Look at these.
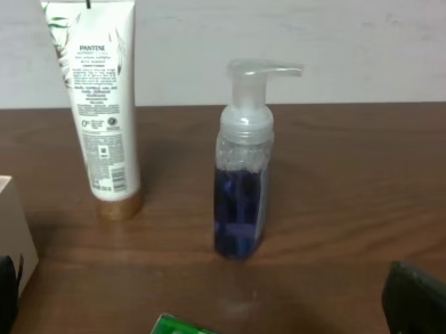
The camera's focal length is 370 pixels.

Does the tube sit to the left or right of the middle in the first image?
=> Left
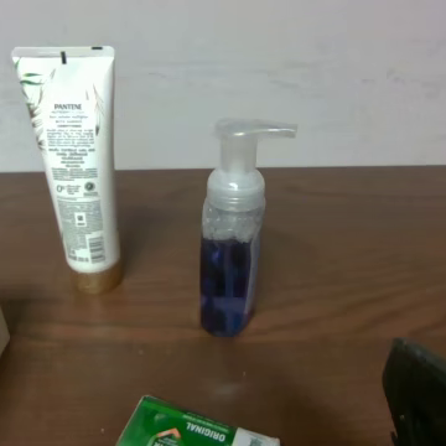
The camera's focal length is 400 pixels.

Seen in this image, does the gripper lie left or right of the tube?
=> Right
